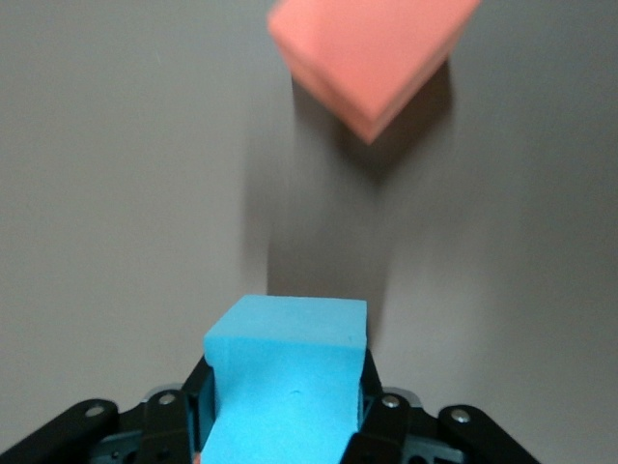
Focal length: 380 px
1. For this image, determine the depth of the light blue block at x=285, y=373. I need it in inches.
5.2 in
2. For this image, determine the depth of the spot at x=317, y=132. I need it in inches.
8.4 in
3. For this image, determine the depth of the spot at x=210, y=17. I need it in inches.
8.5 in
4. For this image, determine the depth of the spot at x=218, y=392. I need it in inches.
5.3 in
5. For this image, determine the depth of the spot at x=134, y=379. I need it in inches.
9.6 in
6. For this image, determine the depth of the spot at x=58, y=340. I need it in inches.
9.8 in
